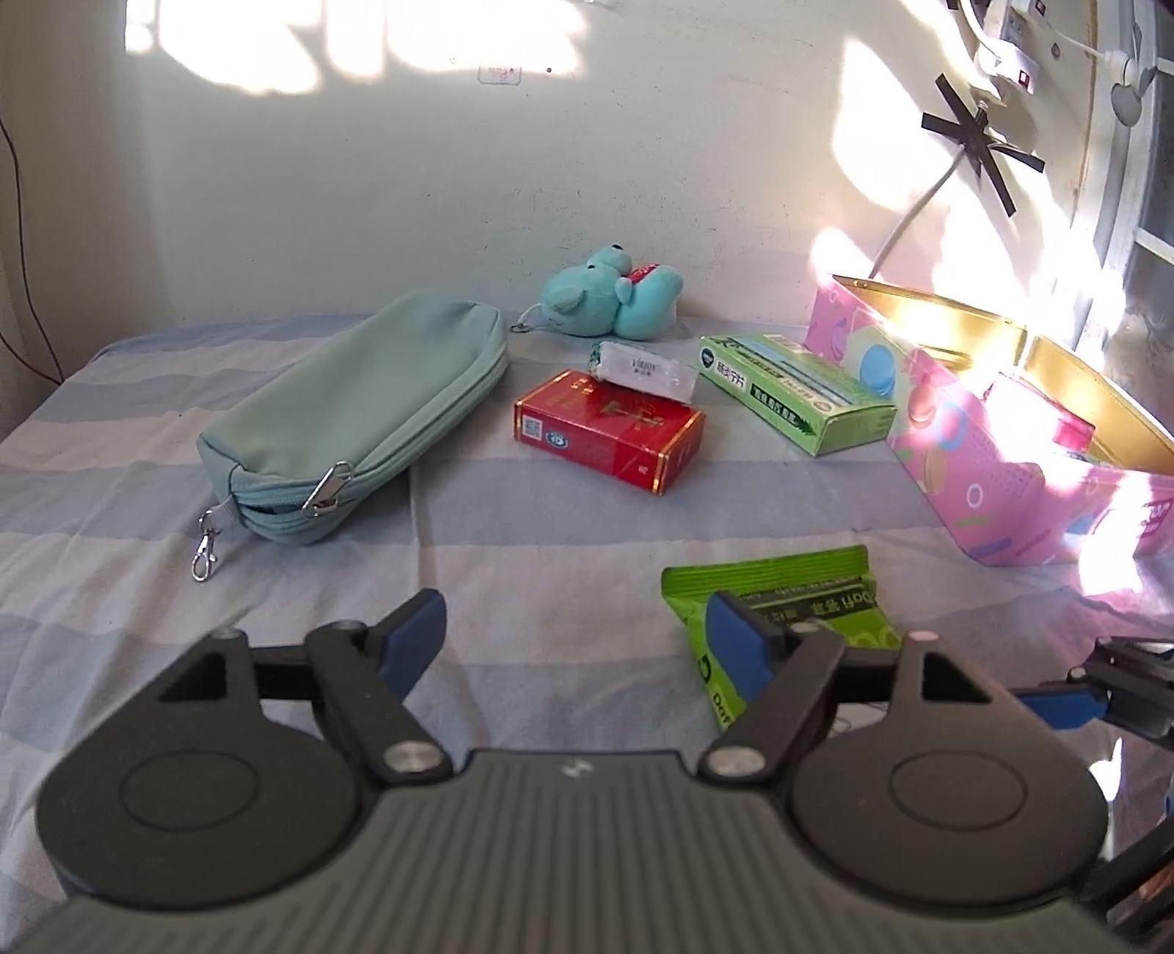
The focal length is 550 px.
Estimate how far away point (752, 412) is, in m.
0.347
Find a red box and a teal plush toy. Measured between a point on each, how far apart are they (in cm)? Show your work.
Red box: pixel (629, 435), depth ≈ 27.1 cm
Teal plush toy: pixel (593, 299), depth ≈ 39.9 cm
Offset across the image ≈ 11.3 cm
Depth offset = 39.9 - 27.1 = 12.8 cm
Straight-line distance = sqrt(offset across the image^2 + depth offset^2) = sqrt(11.3^2 + 12.8^2) = 17.1 cm
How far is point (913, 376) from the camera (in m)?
0.296
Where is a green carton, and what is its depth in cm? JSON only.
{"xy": [789, 385], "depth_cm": 31.8}
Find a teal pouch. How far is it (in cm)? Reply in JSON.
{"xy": [340, 422], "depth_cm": 26.6}
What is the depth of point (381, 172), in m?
0.392
